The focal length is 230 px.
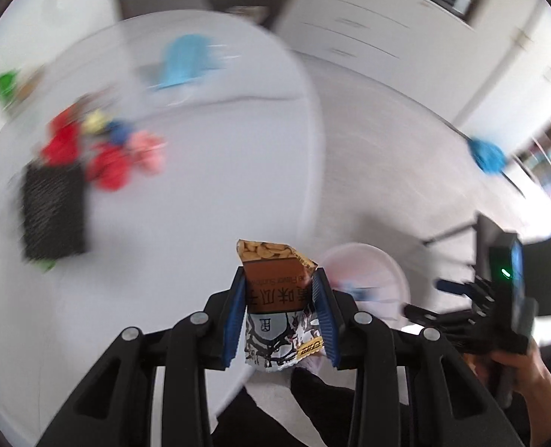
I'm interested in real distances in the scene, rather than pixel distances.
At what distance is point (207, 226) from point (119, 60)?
1.608ft

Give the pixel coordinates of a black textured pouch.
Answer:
(55, 210)

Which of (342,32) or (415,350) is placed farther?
(342,32)

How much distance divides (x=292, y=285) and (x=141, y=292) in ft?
0.561

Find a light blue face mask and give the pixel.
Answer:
(188, 62)

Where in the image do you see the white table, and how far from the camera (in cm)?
(194,210), 23.4 cm

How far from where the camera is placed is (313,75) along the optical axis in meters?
1.492

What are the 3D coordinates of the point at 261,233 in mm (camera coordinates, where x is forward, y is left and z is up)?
(233, 15, -10)

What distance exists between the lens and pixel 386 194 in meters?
1.171

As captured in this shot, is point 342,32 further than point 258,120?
Yes

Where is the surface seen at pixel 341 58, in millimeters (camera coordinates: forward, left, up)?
(1485, -534, 1357)

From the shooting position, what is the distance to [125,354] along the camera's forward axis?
5.3cm

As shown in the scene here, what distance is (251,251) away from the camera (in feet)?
0.385

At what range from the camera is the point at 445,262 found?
3.495ft

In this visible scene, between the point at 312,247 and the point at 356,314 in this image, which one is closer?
the point at 356,314

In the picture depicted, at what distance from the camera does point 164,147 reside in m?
0.258

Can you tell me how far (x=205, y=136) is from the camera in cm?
26.9

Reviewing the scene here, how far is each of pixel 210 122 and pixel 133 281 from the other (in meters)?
0.217

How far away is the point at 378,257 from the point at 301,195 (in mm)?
326

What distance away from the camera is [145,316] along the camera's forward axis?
18.9 cm
